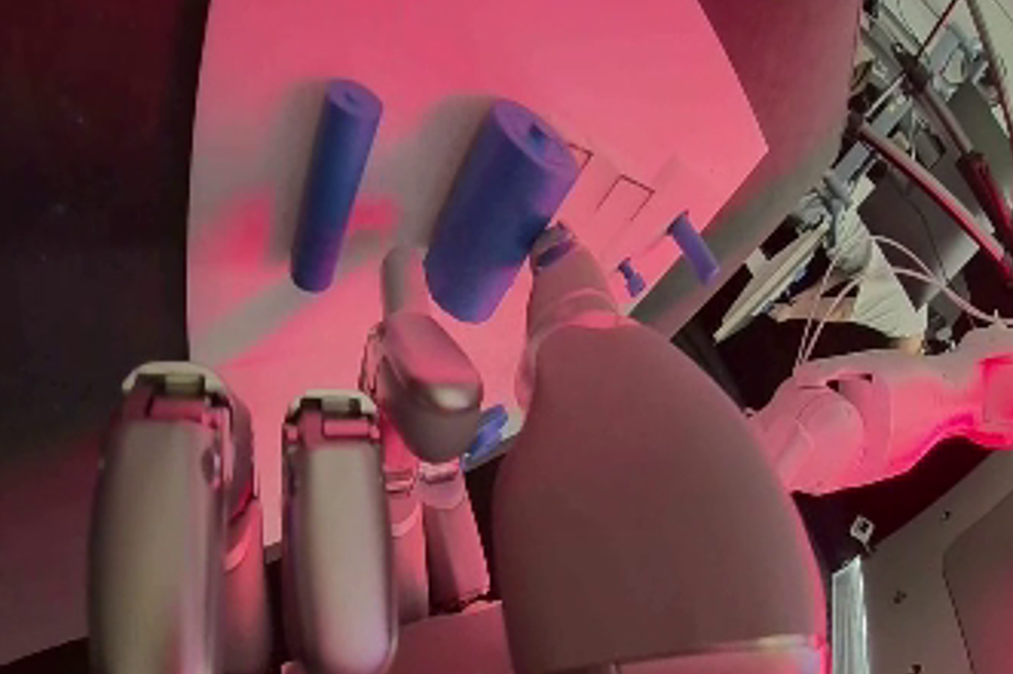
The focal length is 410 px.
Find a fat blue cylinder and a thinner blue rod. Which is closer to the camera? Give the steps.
Fat blue cylinder: at (500, 206), depth ≈ 12.7 cm
Thinner blue rod: at (332, 185), depth ≈ 9.9 cm
Comparison: 9.9 < 12.7
Closer: thinner blue rod
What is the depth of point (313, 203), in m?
0.103
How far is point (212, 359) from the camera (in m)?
0.131
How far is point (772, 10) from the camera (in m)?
0.159
